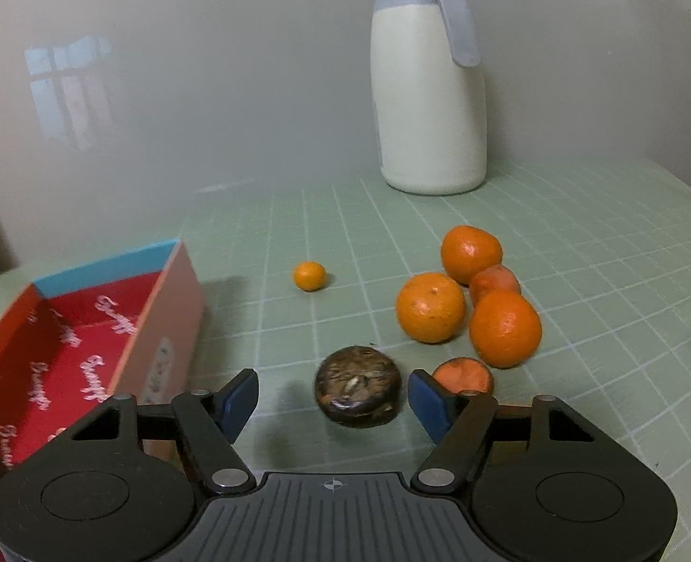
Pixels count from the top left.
Is the point at (319, 91) at a shallower depth than the point at (391, 350)? Nope
At what distance from the camera does the point at (566, 349) appear, in centimeters? A rough figure will do. Answer in a sentence. The point at (566, 349) has a depth from the camera of 18cm.
Along the viewing direction, how far away is the point at (383, 48), in centimeters? A rough figure will do. Answer in a sentence. The depth of the point at (383, 48) is 30cm.
Give me the direct distance from the point at (566, 349) to the point at (391, 350). Report lengths in centimeters. A rough figure will do. Answer in a sentence. The segment joining the point at (566, 349) and the point at (391, 350) has a length of 11cm.
How far off is the point at (94, 254) from whoever took this picture, in centimeters? A rough figure will do. Answer in a sentence. The z-distance from the camera to the point at (94, 254) is 40cm.
